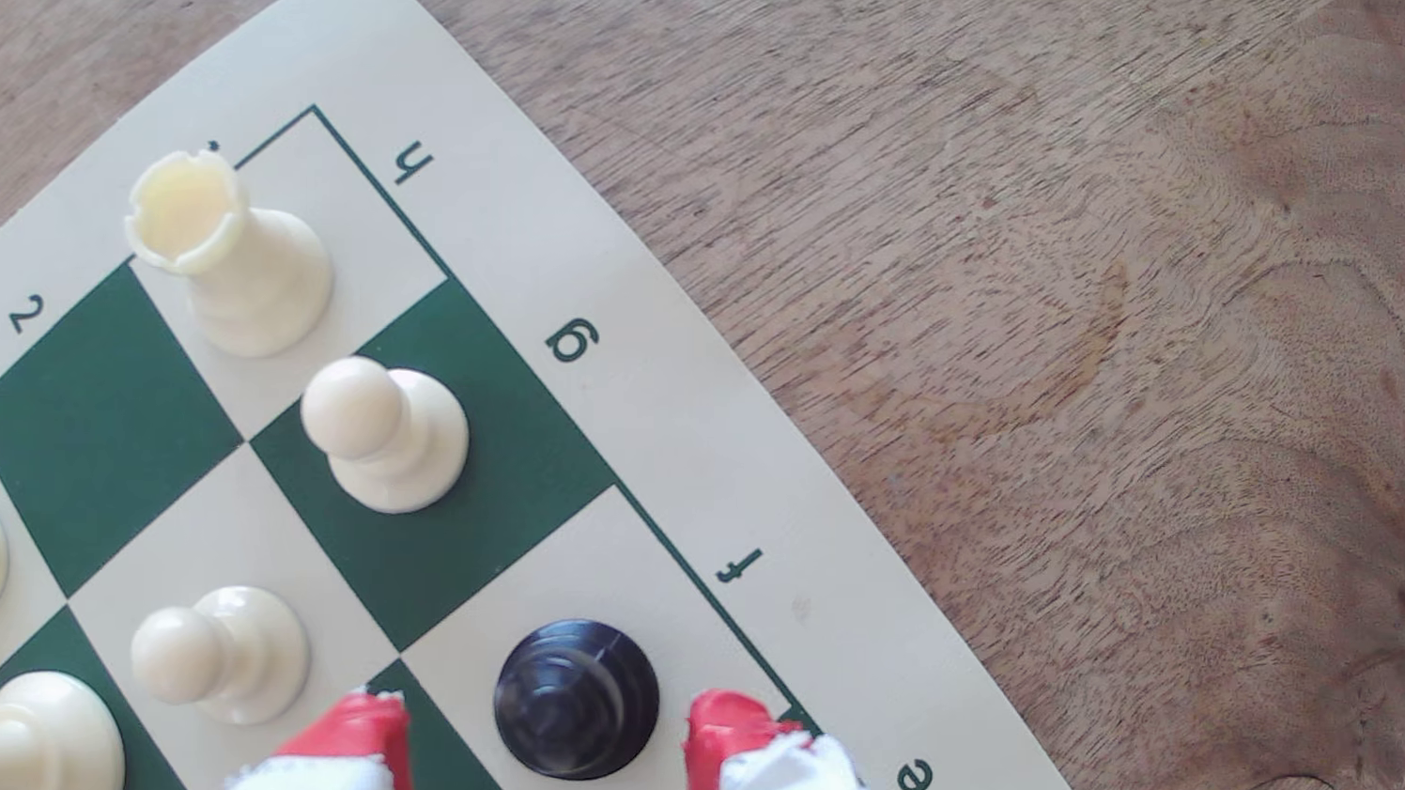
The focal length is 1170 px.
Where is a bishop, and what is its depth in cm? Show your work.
Pixel: (578, 700)
Edges: (563, 778), (590, 620)
Size in pixels = sqrt((590 - 563)**2 + (778 - 620)**2) = 160 px
Actual size ~ 2.0 cm
Distance from the camera = focal length * actual size / size in pixels = 1170 * 2.0 / 160 = 14.6 cm
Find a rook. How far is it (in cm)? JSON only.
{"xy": [223, 251], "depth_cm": 13.2}
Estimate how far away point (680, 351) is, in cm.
15.7
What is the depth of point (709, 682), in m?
0.150
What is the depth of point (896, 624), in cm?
15.0
